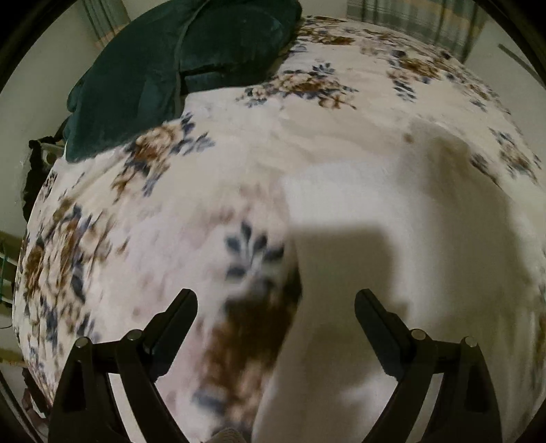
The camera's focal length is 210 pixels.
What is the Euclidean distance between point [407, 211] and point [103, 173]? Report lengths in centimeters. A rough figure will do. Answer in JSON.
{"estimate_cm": 50}
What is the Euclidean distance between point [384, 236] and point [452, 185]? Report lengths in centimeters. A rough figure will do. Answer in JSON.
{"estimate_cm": 16}
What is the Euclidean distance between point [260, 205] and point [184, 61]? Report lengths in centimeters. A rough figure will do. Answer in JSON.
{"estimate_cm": 37}
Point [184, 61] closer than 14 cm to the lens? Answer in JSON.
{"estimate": false}
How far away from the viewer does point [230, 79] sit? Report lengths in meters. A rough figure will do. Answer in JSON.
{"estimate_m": 0.34}
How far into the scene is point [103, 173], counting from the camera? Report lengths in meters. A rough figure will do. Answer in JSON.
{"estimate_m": 0.30}
